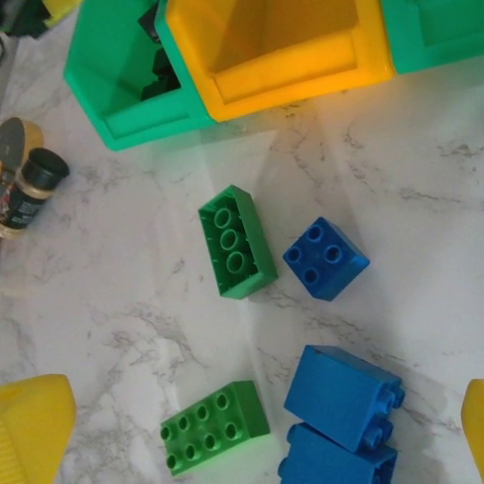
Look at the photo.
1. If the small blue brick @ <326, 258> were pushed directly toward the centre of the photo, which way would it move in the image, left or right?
Left.
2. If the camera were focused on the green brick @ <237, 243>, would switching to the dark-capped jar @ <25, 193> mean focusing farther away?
Yes.
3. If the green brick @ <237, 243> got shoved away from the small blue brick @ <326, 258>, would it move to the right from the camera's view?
No.
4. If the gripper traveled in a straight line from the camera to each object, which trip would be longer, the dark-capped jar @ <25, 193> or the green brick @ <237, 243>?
The dark-capped jar.
